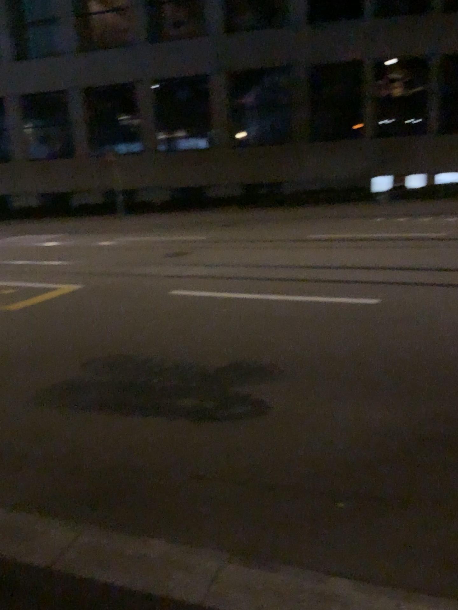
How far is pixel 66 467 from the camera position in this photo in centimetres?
317

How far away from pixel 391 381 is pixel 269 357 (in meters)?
1.13

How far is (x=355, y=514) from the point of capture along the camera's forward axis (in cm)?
256

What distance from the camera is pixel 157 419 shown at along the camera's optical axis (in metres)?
3.70

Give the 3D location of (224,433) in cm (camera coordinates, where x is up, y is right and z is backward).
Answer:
(-91, -3, -343)

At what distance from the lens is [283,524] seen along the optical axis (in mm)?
2525

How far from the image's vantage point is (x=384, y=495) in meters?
2.68

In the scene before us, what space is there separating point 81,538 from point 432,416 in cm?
228

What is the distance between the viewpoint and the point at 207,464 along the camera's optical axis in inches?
121

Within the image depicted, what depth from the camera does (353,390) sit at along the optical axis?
3893 millimetres

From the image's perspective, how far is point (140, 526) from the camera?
2.56 m

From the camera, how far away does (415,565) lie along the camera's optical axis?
7.25ft

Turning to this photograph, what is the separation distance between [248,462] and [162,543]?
83cm

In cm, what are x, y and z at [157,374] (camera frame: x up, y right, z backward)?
(-67, -62, -451)

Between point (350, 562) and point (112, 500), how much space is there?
1.30m

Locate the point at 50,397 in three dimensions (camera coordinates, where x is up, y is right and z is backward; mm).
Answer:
(-812, -1449, -4176)

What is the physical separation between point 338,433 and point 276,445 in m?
0.42
